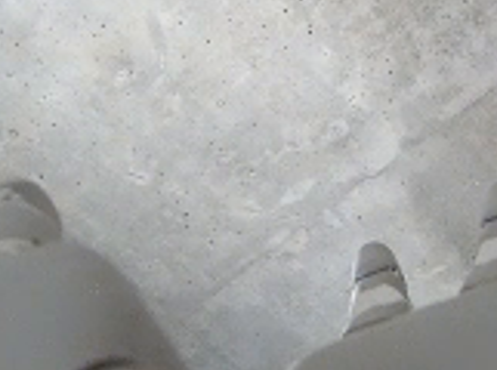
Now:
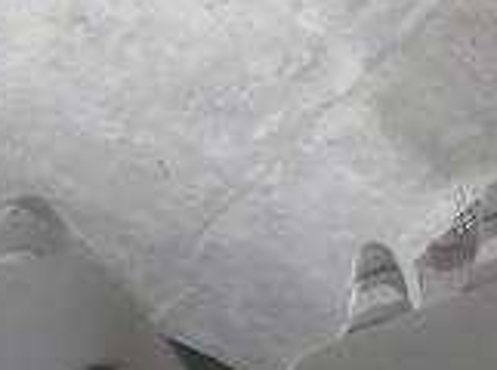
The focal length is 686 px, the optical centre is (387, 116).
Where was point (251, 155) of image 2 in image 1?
[276, 220]
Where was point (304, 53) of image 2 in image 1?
[342, 125]
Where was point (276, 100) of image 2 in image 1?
[309, 167]
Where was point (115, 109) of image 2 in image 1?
[147, 155]
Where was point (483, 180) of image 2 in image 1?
out of view
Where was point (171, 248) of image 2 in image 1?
[183, 303]
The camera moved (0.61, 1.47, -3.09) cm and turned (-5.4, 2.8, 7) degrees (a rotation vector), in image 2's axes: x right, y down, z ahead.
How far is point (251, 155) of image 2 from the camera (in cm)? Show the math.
Match in image 1: (276, 220)
Lens distortion: small, but non-square pixels can throw off triangulation
Estimated depth: about 113.6 cm
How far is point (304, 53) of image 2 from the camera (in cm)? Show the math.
Match in image 1: (342, 125)
Lens distortion: small, but non-square pixels can throw off triangulation
Estimated depth: about 102.3 cm
